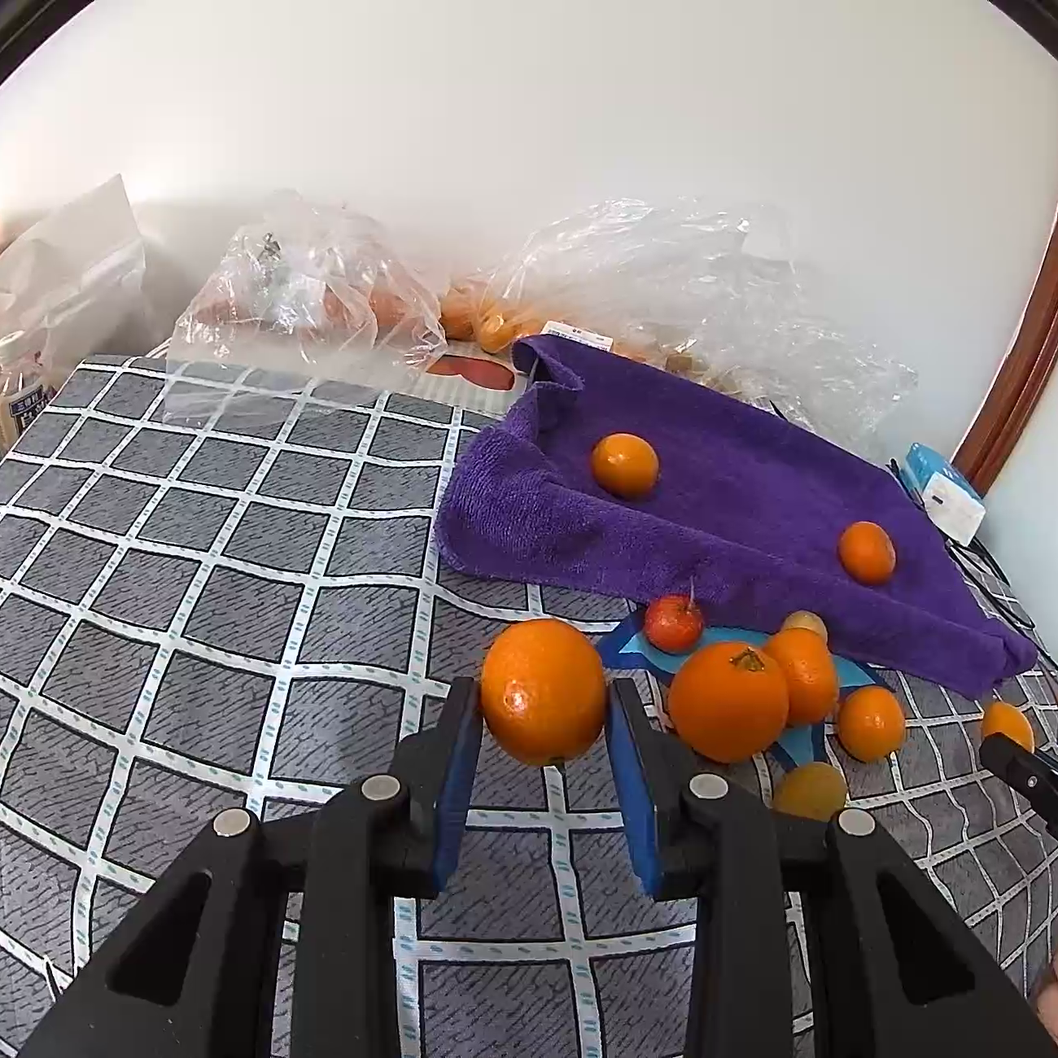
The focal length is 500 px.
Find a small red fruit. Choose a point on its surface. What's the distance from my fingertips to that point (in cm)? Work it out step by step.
Where the fingertips would meet: at (541, 695), depth ≈ 13.1 cm
Small red fruit: at (674, 622), depth ≈ 18.2 cm
Ahead = object depth − fingertip depth = 18.2 − 13.1 = 5.1 cm
Right of the fingertips ≈ 4.9 cm
Down from the fingertips ≈ -1.3 cm
Distance = √(ahead² + right² + down²) = √(5.1² + 4.9² + (-1.3)²) = 7.2 cm
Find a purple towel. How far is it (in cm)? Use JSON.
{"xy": [751, 504], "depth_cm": 29.7}
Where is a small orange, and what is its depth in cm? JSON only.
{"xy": [868, 725], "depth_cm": 16.2}
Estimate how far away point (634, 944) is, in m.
0.10
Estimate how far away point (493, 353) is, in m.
0.38
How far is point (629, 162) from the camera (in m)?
0.35
